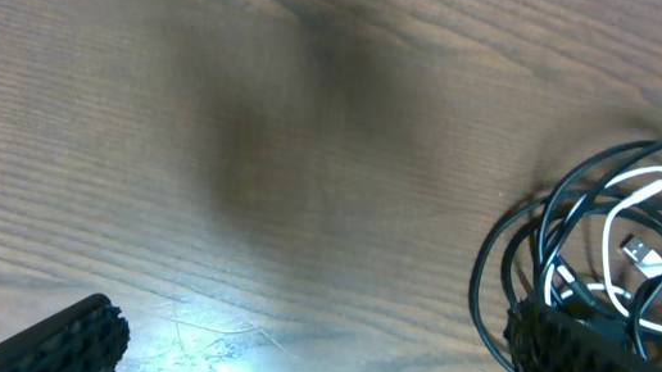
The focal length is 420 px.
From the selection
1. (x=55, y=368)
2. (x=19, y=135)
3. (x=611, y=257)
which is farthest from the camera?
(x=611, y=257)

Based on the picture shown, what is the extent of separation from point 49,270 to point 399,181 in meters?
0.206

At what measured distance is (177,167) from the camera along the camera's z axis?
24.0cm

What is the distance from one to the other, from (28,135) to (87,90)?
0.041m

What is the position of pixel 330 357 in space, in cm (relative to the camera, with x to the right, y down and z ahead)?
(-0.1, 9.9, 24.2)

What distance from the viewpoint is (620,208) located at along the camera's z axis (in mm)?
255

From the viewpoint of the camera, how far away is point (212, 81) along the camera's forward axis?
0.248 m

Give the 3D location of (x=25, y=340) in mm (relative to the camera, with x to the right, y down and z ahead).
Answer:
(-52, 26, 69)

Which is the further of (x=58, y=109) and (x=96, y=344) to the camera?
(x=58, y=109)

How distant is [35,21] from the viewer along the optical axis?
235 millimetres

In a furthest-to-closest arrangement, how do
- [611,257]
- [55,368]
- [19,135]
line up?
[611,257] → [19,135] → [55,368]

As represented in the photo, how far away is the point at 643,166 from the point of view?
285mm

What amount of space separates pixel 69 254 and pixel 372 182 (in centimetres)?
17.8

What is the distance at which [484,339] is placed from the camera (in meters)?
0.249

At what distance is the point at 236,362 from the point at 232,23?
0.201 metres

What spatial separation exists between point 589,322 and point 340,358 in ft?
0.471

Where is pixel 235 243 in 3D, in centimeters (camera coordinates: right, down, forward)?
(-5.6, 3.3, 24.1)

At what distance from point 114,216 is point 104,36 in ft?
0.352

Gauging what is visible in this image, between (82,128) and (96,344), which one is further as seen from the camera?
(82,128)

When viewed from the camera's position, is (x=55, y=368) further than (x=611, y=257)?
No

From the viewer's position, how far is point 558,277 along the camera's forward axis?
0.265 metres

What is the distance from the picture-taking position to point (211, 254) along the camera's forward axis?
0.238 meters

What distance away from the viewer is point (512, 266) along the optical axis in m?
0.264
